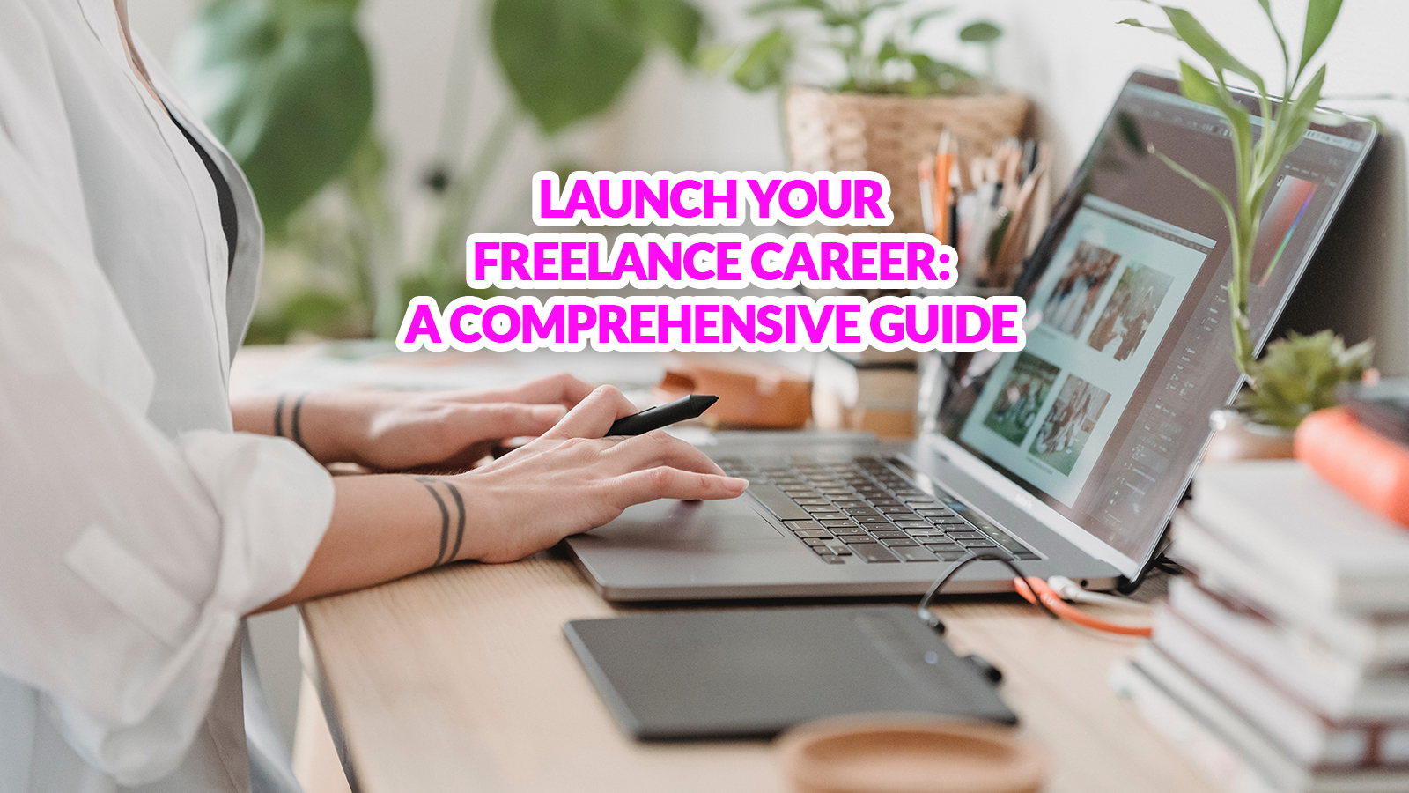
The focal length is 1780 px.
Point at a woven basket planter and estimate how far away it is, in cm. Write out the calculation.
Position in the image: (894, 136)
Endpoints: (789, 141), (1021, 127)
Span in pixels = sqrt((1021 - 789)^2 + (141 - 127)^2) = 232 px
Physical span ≈ 14.9 cm
Distance from the camera = focal length * physical span / span in pixels = 1780 * 14.9 / 232 = 114.3 cm
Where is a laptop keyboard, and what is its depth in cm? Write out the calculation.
Position in the image: (868, 513)
Endpoints: (722, 467), (1037, 555)
Span in pixels = sqrt((1037 - 722)^2 + (555 - 467)^2) = 327 px
Physical span ≈ 16.4 cm
Distance from the camera = focal length * physical span / span in pixels = 1780 * 16.4 / 327 = 89.3 cm
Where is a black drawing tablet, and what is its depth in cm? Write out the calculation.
Position in the image: (775, 669)
Endpoints: (585, 665), (995, 690)
Span in pixels = sqrt((995 - 585)^2 + (690 - 665)^2) = 411 px
Physical span ≈ 16.2 cm
Distance from the camera = focal length * physical span / span in pixels = 1780 * 16.2 / 411 = 70.2 cm
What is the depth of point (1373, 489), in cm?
62.0
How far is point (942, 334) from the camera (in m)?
1.063
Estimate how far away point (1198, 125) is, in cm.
92.6
